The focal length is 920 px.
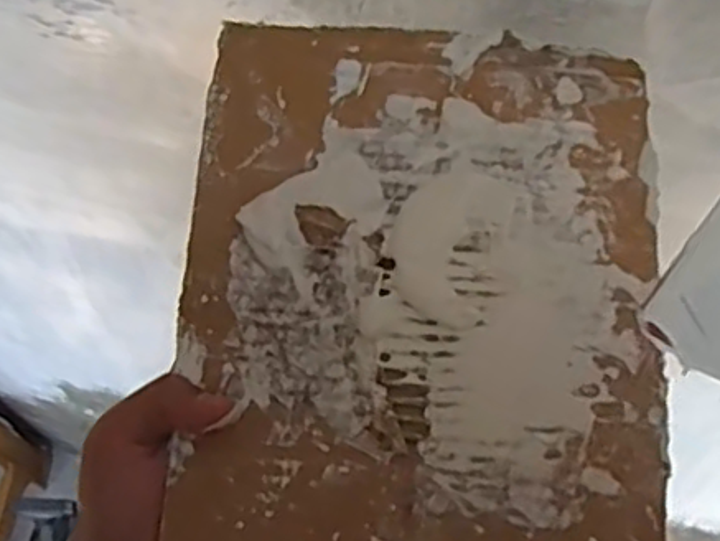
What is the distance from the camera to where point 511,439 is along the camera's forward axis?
1.163 feet

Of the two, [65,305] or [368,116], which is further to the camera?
[65,305]

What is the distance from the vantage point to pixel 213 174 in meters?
0.39

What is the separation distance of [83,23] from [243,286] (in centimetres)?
27.3

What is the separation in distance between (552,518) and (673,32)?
0.26m

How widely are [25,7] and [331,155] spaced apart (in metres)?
0.27

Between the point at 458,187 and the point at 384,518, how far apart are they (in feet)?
0.45

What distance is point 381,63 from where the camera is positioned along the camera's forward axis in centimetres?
40.6

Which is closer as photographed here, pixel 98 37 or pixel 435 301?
pixel 435 301

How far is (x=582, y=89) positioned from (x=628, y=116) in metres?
0.02

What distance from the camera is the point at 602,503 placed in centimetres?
35.1

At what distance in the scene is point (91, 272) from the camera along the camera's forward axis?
0.88m

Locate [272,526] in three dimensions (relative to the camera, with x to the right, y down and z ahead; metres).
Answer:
(-0.034, 0.098, 0.351)

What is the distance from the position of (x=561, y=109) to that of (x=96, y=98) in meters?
0.35

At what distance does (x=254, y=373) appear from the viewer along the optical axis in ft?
1.20

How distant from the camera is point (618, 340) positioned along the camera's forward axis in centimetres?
36.8

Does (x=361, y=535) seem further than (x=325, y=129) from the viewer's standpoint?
No

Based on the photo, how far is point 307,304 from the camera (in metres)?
0.37

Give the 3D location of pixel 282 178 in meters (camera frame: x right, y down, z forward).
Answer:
(-0.033, -0.039, 0.387)

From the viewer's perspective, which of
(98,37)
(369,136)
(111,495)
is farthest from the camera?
(98,37)

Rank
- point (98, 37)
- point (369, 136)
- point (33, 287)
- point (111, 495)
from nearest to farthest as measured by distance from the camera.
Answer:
point (111, 495) < point (369, 136) < point (98, 37) < point (33, 287)

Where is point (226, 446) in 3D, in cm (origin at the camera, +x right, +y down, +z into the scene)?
(-5.3, 6.9, 35.8)

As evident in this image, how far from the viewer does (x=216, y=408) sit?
354 millimetres
